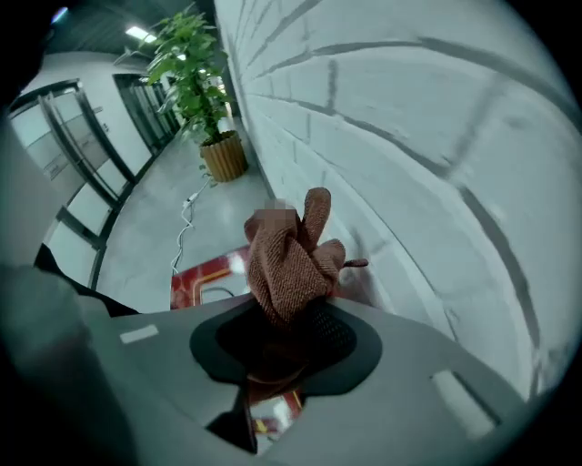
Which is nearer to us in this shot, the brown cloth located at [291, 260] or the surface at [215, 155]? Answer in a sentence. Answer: For the brown cloth located at [291, 260] versus the surface at [215, 155], closer to the camera is the brown cloth located at [291, 260].
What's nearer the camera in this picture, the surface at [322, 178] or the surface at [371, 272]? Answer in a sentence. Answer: Of the surface at [322, 178] and the surface at [371, 272], the one in front from the camera's view is the surface at [371, 272].
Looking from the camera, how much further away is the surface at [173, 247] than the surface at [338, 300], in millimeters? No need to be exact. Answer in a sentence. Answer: The surface at [173, 247] sits deeper in the scene than the surface at [338, 300], by 790 mm.
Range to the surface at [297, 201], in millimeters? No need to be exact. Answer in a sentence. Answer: In this image, the depth of the surface at [297, 201] is roughly 364 mm.
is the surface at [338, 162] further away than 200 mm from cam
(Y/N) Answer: N.
